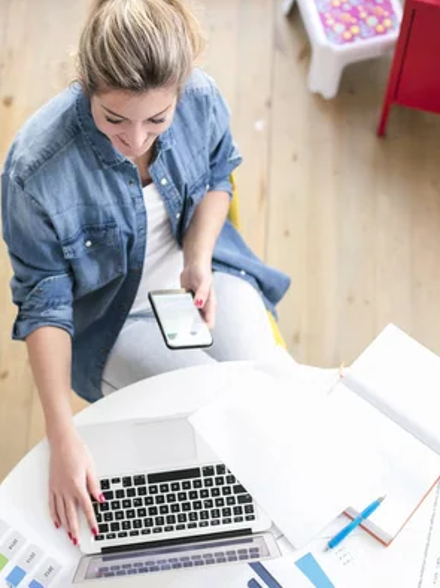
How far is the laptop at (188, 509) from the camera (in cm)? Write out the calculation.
Opposite edges: (80, 522), (271, 522)
Actual size across the line of sight: about 29.1 cm
Size in pixels = 271 - 80 = 191 px
Focal length: about 910 px
Distance from the camera = focal length * actual size / size in pixels = 910 * 29.1 / 191 = 138.6 cm
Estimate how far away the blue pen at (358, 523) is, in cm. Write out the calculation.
Opposite edges: (326, 549), (383, 496)
Actual size across the line of sight: about 11.8 cm
Size in pixels = sqrt((383 - 326)^2 + (549 - 496)^2) = 78 px
Distance from the camera = focal length * actual size / size in pixels = 910 * 11.8 / 78 = 137.7 cm
